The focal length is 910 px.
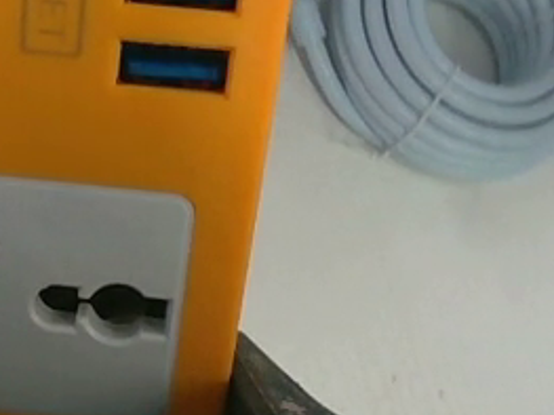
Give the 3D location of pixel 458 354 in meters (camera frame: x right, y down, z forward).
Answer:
(0.065, 0.056, 0.365)

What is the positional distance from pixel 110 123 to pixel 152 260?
18 mm

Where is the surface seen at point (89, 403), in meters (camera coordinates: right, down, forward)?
(-0.024, 0.025, 0.116)

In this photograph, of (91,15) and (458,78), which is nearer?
(91,15)

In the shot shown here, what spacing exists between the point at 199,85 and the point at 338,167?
0.254m

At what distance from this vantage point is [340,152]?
0.362 metres

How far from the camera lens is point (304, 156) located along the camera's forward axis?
0.354 metres

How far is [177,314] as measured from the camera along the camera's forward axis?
0.374ft

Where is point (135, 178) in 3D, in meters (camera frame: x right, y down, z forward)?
(-0.017, -0.004, 0.107)

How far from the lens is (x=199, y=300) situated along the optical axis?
0.374 feet

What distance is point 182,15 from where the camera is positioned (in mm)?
102

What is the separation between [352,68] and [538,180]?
0.343ft

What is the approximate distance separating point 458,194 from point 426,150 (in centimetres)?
4.0

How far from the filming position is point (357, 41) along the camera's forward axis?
34.4cm

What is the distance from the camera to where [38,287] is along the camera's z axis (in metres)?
0.110

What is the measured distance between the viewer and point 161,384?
11.7 centimetres

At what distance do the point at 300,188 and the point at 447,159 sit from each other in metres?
0.053

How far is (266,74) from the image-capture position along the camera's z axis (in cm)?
10.6

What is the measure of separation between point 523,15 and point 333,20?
0.257ft
